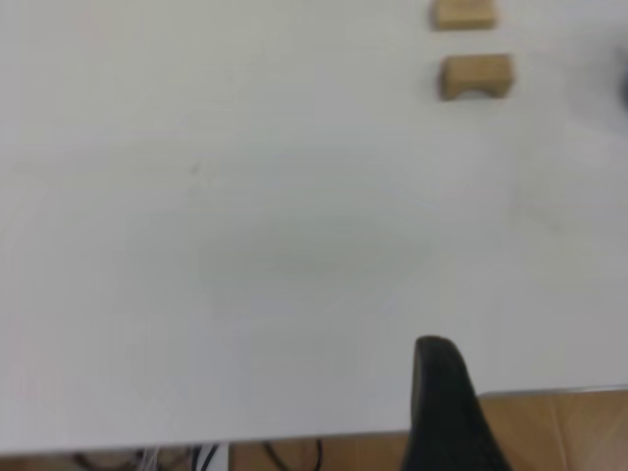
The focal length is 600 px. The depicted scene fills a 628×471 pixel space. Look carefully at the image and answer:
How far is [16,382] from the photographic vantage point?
0.46m

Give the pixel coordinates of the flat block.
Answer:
[463,14]

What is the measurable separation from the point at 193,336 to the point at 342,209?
6.35 inches

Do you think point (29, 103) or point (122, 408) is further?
point (29, 103)

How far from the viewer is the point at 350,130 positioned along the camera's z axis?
544mm

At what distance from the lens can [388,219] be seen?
508 mm

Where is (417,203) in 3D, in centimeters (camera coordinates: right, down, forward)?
(8.3, -3.3, 51.4)

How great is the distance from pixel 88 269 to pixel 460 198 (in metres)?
0.32

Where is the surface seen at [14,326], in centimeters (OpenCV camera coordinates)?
(-23.9, 6.5, 47.3)

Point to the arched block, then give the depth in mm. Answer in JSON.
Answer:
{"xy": [476, 76], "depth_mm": 529}

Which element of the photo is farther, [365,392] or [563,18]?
[563,18]

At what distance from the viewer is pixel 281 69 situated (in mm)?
572

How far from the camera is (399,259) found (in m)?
0.49

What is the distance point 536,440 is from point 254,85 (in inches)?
30.11

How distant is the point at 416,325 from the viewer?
47.2 centimetres

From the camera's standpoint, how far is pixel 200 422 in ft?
1.46

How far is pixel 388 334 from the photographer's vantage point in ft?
1.54

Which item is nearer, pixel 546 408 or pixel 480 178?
pixel 480 178

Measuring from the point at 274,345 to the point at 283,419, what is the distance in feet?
0.18
